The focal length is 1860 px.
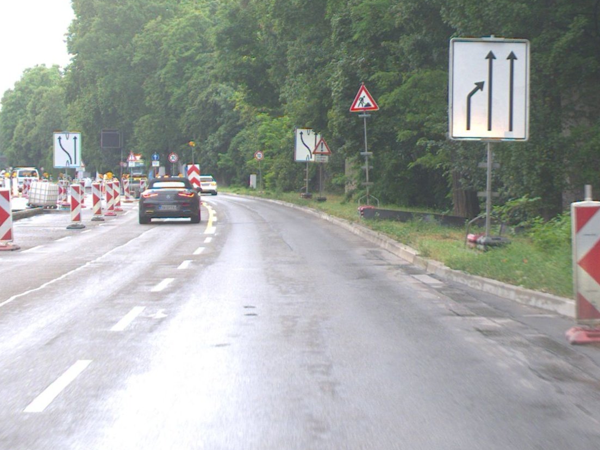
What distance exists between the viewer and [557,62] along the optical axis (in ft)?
121

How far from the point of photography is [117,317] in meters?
19.4

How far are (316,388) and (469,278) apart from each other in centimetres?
1353

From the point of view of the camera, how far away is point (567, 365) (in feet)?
48.3

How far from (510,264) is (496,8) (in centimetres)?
1290

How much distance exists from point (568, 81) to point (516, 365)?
2353 centimetres

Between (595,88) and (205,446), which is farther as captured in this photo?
(595,88)

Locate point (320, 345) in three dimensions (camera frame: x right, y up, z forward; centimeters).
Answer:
(18, -105, 1632)

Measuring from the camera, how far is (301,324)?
18.7 m

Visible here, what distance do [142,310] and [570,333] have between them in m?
5.09

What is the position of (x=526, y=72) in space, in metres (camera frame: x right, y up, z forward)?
(3.61, 2.41, 29.58)

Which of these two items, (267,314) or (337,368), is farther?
(267,314)

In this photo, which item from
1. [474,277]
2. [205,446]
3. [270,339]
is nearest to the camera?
[205,446]

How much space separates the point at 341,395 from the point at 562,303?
27.4 ft

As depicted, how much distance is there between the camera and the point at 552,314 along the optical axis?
19781 mm

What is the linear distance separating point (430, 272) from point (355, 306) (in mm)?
6838

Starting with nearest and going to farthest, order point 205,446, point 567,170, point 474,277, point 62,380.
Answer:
point 205,446
point 62,380
point 474,277
point 567,170

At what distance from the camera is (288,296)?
877 inches

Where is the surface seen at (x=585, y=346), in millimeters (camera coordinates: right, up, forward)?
(2523, -1068, 16453)

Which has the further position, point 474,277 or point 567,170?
point 567,170

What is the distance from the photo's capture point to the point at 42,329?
17.9m

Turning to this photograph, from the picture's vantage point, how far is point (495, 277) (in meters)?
24.6

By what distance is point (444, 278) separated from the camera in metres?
26.4
